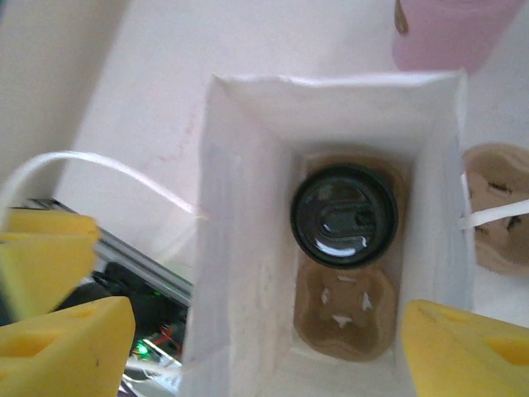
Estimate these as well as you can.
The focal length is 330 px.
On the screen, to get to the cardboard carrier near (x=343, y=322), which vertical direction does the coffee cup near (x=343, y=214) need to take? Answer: down
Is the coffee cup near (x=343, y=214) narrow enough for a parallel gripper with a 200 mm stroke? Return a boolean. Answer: true
